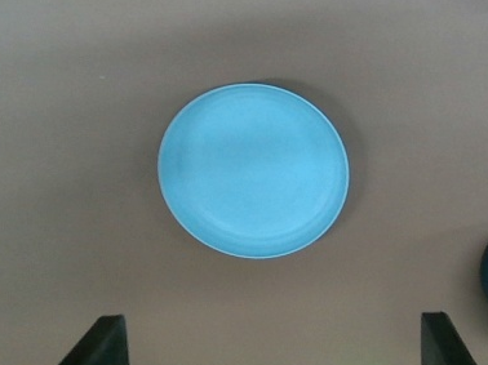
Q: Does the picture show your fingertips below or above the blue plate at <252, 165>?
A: Below
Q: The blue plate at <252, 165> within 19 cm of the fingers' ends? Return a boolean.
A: False
